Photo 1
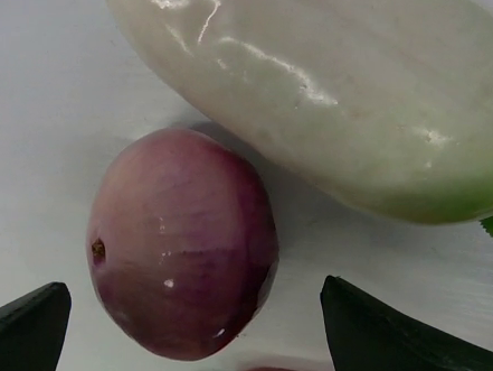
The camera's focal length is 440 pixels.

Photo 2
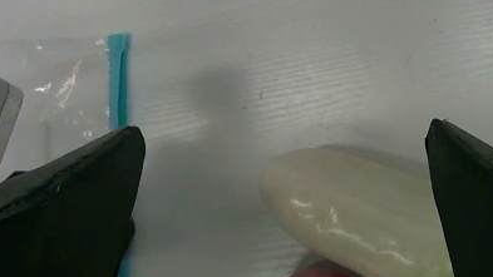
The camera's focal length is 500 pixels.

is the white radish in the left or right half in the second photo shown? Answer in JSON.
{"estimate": "right"}

